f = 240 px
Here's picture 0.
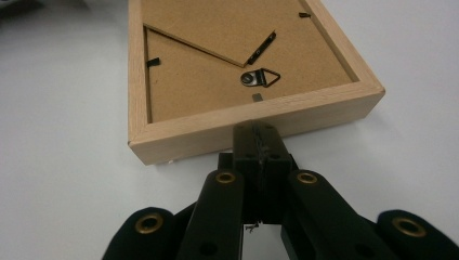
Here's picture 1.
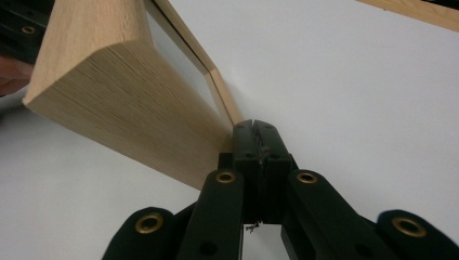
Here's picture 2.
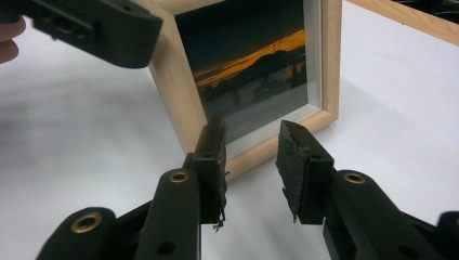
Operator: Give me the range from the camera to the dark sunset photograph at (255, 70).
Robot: 147 millimetres
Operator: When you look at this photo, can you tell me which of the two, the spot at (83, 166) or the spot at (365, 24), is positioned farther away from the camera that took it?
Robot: The spot at (365, 24)
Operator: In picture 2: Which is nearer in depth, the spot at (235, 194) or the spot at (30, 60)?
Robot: The spot at (235, 194)
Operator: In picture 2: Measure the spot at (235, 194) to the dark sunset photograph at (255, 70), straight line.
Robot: 85 millimetres
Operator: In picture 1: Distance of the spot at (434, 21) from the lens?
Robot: 288 millimetres
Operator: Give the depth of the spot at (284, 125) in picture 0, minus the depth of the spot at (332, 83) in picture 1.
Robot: -94 millimetres
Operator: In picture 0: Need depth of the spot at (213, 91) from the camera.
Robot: 116 millimetres
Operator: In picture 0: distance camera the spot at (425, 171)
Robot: 120 millimetres
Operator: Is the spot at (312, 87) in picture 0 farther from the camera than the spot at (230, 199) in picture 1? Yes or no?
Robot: Yes
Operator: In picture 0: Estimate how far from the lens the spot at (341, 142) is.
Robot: 130 millimetres
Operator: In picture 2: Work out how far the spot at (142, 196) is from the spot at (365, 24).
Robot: 317 millimetres
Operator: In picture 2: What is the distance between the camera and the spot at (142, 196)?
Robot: 163 millimetres
